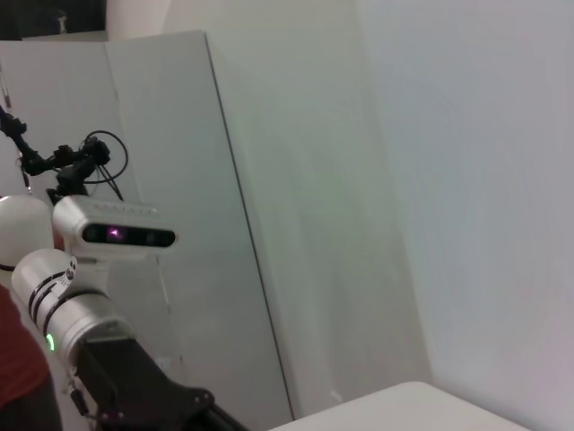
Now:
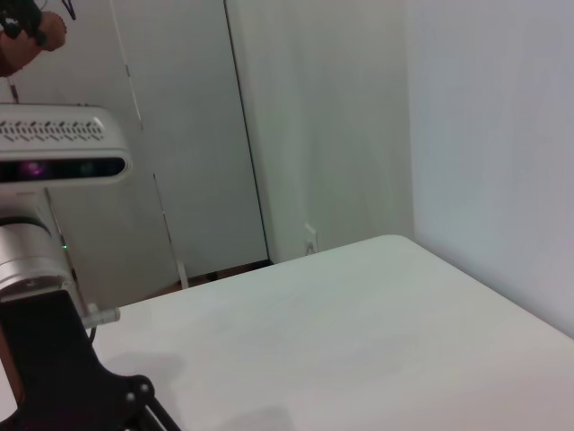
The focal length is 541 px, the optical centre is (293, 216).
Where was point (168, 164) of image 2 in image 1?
[193, 343]
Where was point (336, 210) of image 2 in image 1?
[359, 372]
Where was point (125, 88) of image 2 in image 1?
[154, 274]
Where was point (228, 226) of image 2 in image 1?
[253, 403]
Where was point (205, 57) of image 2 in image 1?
[227, 241]
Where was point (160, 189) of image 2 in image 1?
[185, 369]
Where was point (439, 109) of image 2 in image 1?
[434, 263]
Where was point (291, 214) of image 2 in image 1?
[315, 383]
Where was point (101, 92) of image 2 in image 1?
[133, 279]
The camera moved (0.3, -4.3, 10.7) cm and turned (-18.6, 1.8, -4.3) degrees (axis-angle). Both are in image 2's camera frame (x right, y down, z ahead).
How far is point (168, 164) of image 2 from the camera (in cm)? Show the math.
In image 1: (193, 343)
Lens distortion: small
Without the rotation = (193, 343) rotated by (18.6, -1.8, 4.3) degrees = (175, 157)
Parallax in x = 175 − 168 = 7 px, too small to triangulate
Depth by eye ≈ 210.1 cm
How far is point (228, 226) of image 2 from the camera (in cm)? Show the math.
In image 1: (253, 403)
Lens distortion: small
Without the rotation = (253, 403) rotated by (18.6, -1.8, 4.3) degrees = (232, 217)
Parallax in y = 217 − 226 = -9 px, too small to triangulate
Depth by eye ≈ 224.0 cm
